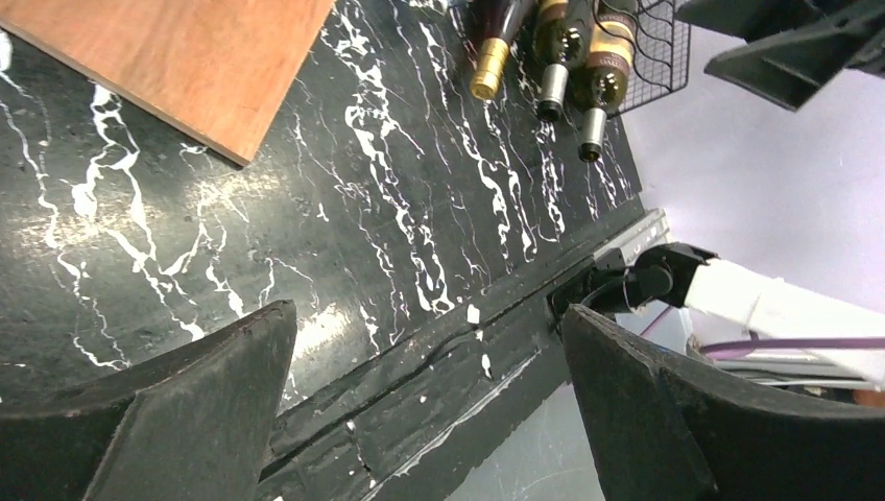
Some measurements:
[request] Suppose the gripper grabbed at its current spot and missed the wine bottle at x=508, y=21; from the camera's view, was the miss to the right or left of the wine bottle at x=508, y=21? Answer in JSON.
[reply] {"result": "left"}
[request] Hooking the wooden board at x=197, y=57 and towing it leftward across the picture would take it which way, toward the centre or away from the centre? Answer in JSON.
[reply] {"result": "away from the centre"}
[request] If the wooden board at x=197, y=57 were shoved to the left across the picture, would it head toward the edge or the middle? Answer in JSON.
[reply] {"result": "the edge"}
